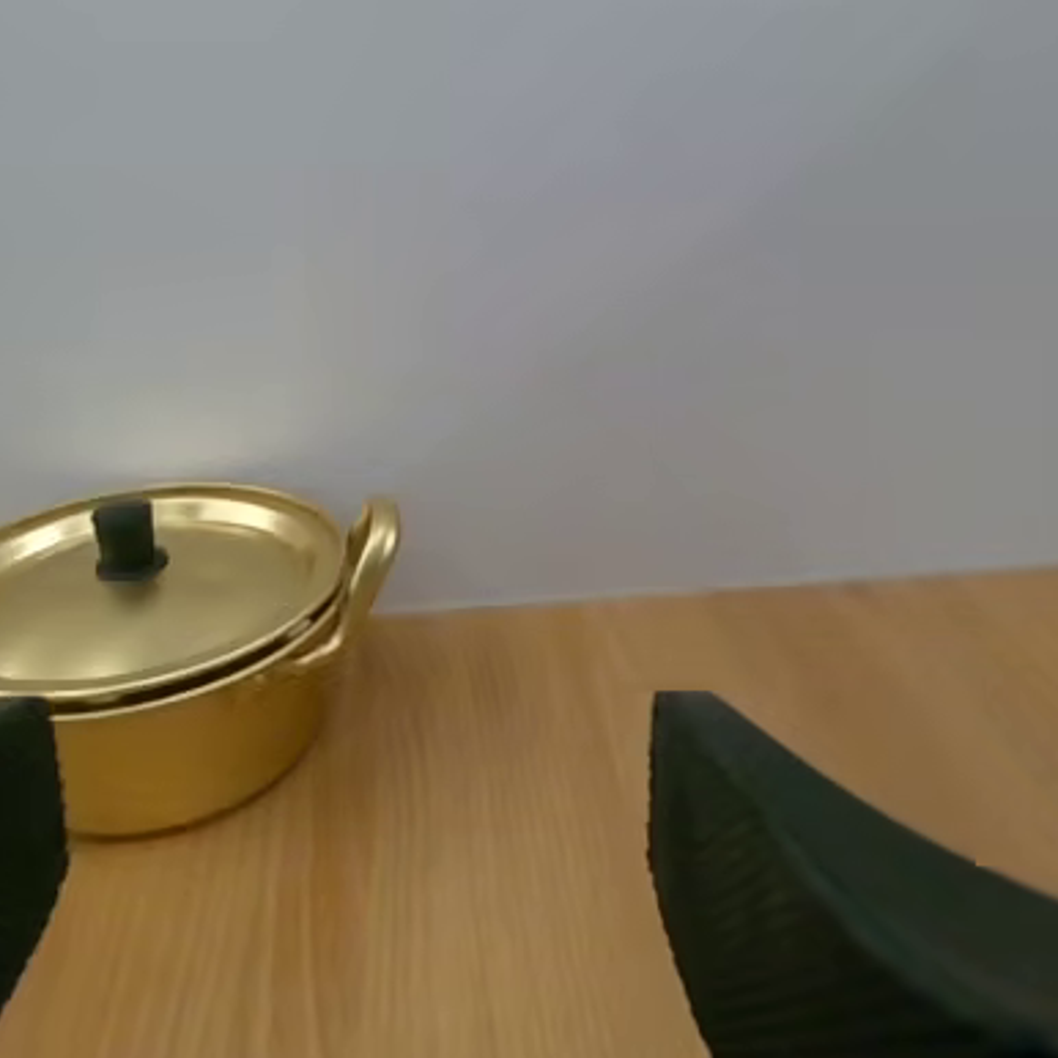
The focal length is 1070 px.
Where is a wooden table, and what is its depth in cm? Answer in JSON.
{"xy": [944, 634], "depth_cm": 47.4}
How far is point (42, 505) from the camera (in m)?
0.499
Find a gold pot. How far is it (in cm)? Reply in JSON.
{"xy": [132, 703], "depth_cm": 34.4}
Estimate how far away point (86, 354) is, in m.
0.469
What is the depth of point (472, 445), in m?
0.491
